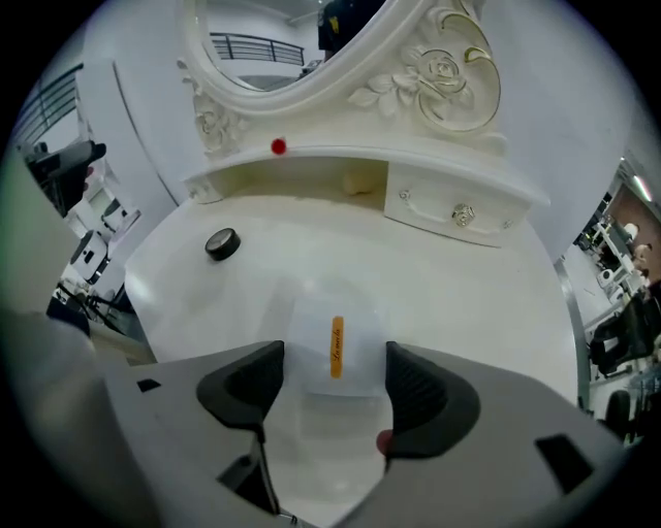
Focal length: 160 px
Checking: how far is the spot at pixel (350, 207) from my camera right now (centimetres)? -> The distance between the lens and the spot at pixel (350, 207) is 22.1 centimetres.
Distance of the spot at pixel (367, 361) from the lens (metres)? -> The spot at pixel (367, 361) is at a depth of 0.092 metres.
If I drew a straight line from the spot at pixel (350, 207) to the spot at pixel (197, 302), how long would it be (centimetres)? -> Between the spot at pixel (350, 207) and the spot at pixel (197, 302), the distance is 23.7 centimetres.
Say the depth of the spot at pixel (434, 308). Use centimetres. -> From where the picture was taken, the spot at pixel (434, 308) is about 11.7 centimetres away.
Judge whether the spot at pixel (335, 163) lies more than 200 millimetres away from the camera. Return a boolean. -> true
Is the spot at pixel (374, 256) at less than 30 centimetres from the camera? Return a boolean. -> true
